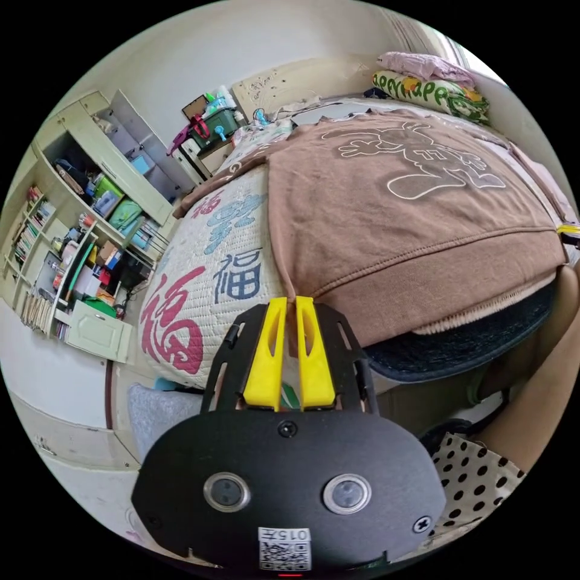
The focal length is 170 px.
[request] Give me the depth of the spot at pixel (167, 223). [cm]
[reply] Maybe 226.9 centimetres.
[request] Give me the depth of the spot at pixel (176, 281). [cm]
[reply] Maybe 32.7 centimetres.
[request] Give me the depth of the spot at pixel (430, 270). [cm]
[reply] Maybe 15.1 centimetres.
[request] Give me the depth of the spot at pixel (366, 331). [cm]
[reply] Maybe 17.2 centimetres.
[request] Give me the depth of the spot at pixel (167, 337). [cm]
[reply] Maybe 27.7 centimetres.
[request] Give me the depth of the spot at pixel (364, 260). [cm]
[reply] Maybe 19.0 centimetres.
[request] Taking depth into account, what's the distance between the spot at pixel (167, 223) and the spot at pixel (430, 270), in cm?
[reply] That's roughly 333.8 centimetres.
